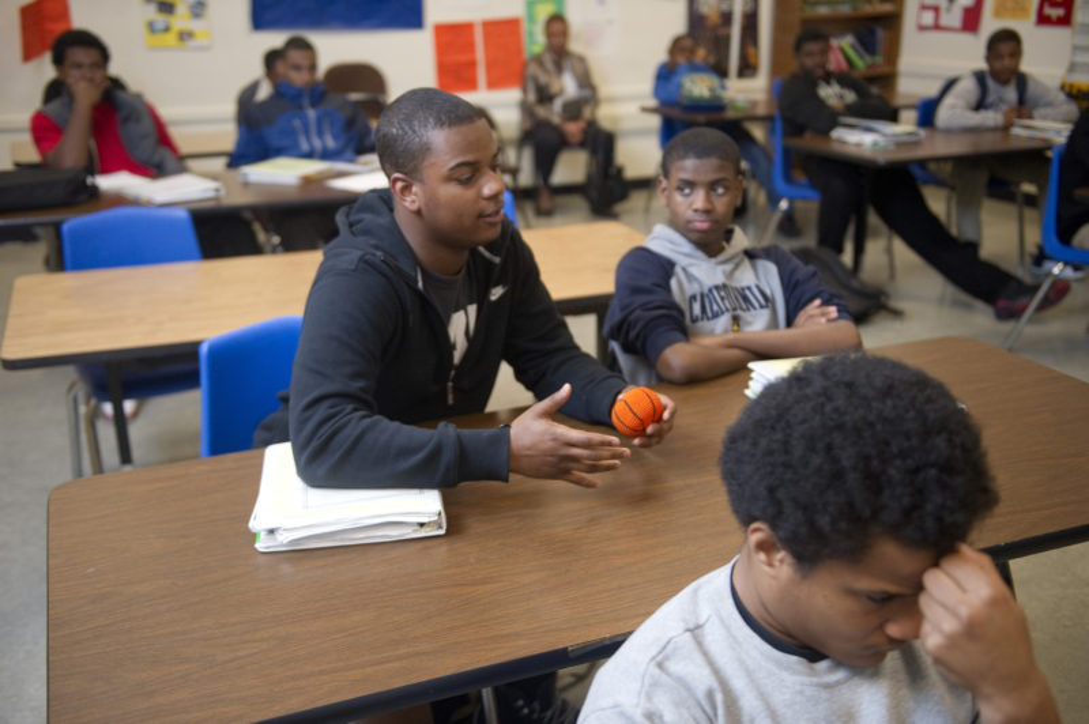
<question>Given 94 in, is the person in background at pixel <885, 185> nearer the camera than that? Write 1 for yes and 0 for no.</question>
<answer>0</answer>
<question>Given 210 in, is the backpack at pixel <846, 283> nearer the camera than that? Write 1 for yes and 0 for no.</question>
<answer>1</answer>
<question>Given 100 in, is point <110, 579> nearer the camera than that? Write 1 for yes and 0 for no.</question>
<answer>1</answer>
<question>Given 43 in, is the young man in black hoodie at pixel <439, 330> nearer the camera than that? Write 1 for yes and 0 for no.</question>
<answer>0</answer>
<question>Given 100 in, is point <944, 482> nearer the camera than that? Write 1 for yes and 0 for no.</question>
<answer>1</answer>
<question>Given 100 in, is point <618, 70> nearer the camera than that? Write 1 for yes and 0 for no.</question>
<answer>0</answer>
